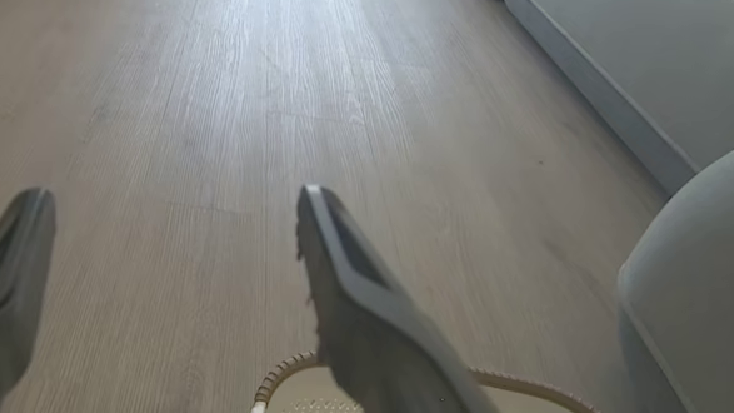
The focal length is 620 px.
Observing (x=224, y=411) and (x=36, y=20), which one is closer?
(x=224, y=411)

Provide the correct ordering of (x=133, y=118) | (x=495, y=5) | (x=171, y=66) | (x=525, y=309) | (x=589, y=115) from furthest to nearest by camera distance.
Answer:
(x=495, y=5)
(x=589, y=115)
(x=171, y=66)
(x=133, y=118)
(x=525, y=309)

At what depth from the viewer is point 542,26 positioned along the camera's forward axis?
1.549m

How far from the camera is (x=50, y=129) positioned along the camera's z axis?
904 millimetres

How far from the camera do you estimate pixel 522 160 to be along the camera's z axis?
1188 mm

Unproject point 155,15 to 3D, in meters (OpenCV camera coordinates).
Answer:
(-0.488, -0.451, 1.352)

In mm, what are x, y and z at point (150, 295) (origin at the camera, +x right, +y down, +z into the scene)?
(-253, 110, 705)

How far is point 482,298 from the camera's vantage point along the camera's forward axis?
2.839 ft

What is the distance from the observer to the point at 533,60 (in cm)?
160.3

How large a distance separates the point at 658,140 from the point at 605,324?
1.333 feet

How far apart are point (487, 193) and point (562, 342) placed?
0.962 feet

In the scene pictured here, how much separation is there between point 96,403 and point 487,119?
936mm

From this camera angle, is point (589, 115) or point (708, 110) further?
point (589, 115)

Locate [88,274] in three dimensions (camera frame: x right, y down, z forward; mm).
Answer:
(-333, 88, 700)

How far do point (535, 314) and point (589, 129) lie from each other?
60.6 centimetres

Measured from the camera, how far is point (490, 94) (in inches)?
54.77

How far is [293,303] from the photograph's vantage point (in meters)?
0.763

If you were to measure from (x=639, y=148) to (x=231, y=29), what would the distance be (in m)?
0.836

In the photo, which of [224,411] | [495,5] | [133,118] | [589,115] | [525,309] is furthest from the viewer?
[495,5]

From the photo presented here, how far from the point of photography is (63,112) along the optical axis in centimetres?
95.2

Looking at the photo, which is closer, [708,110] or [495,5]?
[708,110]

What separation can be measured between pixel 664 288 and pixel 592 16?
81.3 cm

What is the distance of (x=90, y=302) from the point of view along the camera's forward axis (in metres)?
0.672
